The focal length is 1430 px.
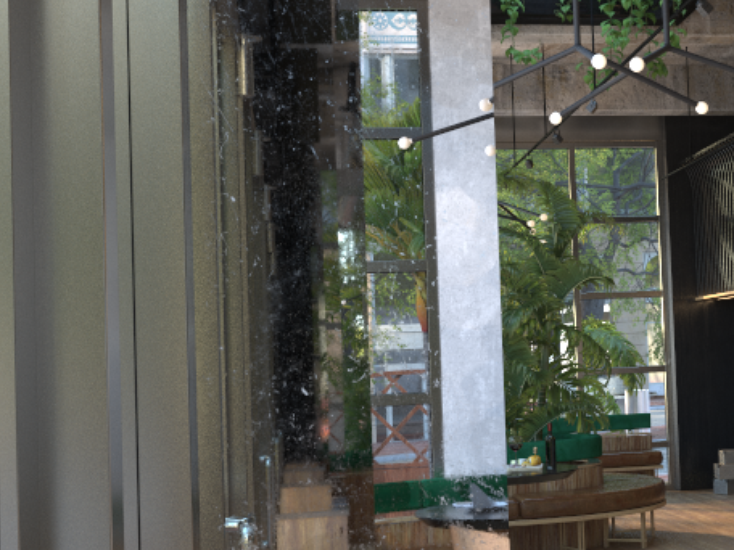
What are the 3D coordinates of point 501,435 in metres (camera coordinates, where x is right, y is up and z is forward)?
(0.17, -0.20, 1.81)

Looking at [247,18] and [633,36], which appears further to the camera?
[633,36]

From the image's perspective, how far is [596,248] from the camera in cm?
1521

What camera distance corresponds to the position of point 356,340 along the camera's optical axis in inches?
71.4

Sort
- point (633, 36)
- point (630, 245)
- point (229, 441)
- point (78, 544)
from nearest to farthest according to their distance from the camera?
point (78, 544) < point (229, 441) < point (633, 36) < point (630, 245)

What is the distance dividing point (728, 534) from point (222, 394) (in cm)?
994

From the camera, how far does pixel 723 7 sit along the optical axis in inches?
436

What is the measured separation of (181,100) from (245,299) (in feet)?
0.83

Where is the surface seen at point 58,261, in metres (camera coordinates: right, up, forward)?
(-0.20, 0.01, 1.01)

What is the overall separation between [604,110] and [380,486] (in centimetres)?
1298

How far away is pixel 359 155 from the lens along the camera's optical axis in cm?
183

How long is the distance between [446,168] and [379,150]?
0.29ft

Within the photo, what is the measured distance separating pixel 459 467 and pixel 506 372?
9356 millimetres

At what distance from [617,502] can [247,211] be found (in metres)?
8.90

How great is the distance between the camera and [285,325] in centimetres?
181

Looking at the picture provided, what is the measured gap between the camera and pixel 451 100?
184 cm

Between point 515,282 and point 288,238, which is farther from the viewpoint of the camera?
point 515,282

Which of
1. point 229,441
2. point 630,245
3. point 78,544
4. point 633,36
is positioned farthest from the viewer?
point 630,245

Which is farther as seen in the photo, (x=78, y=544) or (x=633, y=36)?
(x=633, y=36)

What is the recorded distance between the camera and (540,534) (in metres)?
10.6

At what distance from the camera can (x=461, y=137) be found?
6.03ft

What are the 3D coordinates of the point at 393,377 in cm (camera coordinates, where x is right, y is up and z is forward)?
(3, -13, 181)

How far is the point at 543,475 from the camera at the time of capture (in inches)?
346
